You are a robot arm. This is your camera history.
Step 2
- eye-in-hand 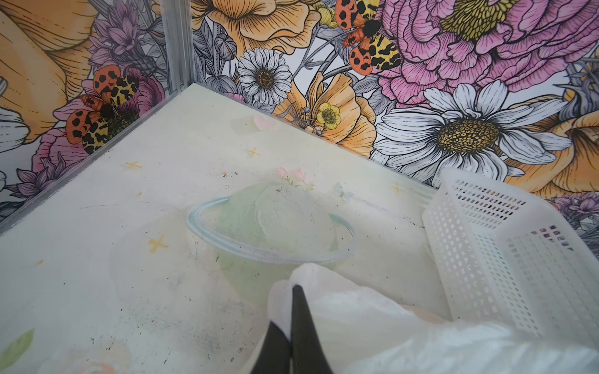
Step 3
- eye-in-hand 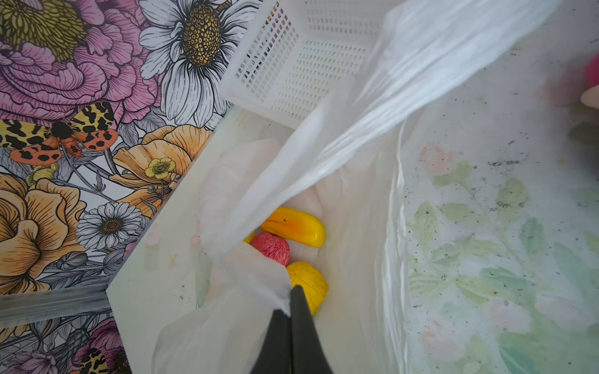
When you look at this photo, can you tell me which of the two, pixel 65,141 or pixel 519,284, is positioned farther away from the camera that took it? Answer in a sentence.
Between pixel 519,284 and pixel 65,141, the one that lies farther from the camera is pixel 65,141.
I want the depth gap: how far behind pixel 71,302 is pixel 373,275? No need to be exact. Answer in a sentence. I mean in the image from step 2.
The additional distance from the camera to pixel 373,275, beyond pixel 71,302, is 12 centimetres.
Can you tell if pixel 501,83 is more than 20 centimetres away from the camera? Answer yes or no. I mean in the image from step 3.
yes
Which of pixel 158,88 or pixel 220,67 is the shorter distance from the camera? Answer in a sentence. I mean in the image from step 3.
Of pixel 158,88 and pixel 220,67, the camera is closer to pixel 158,88.
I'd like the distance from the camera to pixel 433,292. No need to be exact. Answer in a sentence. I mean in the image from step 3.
Pixel 433,292 has a depth from the camera of 27 centimetres.
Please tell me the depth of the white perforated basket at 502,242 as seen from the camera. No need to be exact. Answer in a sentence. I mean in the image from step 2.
The white perforated basket at 502,242 has a depth from the camera of 45 centimetres.
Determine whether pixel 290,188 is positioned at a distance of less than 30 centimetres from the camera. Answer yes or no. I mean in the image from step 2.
no
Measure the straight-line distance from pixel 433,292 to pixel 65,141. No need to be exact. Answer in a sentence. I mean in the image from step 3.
Pixel 433,292 and pixel 65,141 sit about 61 centimetres from each other.
